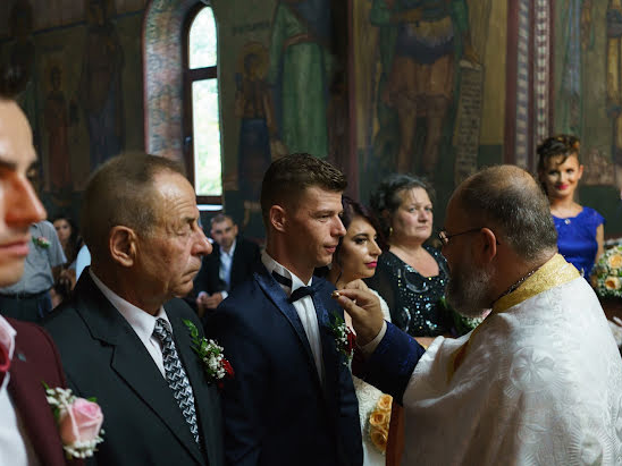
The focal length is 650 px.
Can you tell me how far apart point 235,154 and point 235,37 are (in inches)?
76.5

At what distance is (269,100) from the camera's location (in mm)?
10596

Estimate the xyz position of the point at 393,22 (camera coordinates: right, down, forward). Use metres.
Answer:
(1.12, -2.86, 8.86)

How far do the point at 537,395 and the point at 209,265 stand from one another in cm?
629

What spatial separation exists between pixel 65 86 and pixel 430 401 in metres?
13.3

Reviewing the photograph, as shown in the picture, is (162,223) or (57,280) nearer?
(162,223)

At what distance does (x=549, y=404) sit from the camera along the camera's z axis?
213 cm

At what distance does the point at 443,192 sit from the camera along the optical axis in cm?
849

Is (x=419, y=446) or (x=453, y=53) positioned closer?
(x=419, y=446)

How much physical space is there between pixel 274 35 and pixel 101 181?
29.3 ft

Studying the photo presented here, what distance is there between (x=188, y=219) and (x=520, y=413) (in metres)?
1.25

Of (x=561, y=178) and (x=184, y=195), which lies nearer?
(x=184, y=195)

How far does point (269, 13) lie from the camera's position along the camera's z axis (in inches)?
412

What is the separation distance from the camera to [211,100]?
42.0 feet

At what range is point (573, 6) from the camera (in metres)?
7.90

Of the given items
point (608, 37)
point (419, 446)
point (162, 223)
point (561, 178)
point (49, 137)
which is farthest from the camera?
point (49, 137)

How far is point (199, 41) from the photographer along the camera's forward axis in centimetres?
1285

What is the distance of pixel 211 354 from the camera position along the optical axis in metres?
2.19

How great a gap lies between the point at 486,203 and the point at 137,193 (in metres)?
1.24

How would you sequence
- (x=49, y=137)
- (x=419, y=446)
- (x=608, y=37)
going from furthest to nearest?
(x=49, y=137) > (x=608, y=37) > (x=419, y=446)

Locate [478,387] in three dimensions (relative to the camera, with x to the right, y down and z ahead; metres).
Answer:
(0.59, 0.54, 2.31)

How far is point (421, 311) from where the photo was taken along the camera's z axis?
429cm

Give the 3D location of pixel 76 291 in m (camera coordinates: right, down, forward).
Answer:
(-0.73, 0.18, 2.04)
